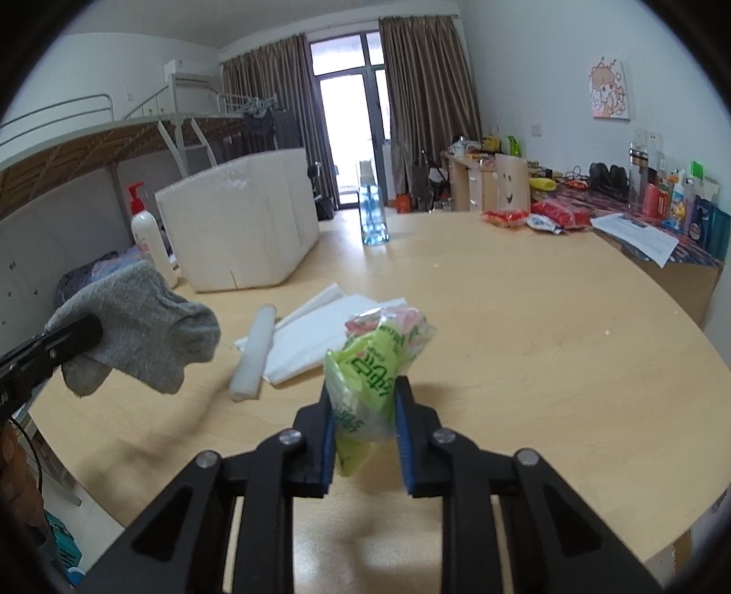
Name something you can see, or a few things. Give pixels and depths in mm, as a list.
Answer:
- white roll (255, 352): 220 mm
- round wooden counter (526, 328): 211 mm
- sock (136, 320): 128 mm

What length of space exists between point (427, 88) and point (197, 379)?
3.719 m

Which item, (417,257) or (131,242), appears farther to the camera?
(131,242)

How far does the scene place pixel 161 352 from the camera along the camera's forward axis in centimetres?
14.3

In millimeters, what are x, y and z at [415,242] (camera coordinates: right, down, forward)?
(72, -101, 398)

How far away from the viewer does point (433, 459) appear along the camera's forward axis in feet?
0.236

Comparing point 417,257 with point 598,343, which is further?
point 417,257

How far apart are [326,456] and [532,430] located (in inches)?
5.15

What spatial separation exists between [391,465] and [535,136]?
223.0cm

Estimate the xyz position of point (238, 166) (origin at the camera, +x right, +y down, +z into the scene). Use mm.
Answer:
(-138, -156, 250)

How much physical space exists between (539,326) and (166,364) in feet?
0.946

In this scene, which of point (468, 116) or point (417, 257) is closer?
point (417, 257)

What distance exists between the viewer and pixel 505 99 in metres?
1.741

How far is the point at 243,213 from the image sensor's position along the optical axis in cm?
28.1

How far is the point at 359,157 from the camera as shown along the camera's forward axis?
11.028 feet

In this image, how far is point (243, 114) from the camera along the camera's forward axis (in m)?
2.101

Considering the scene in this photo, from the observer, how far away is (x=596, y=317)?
20.4 centimetres

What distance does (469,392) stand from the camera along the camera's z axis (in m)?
0.170
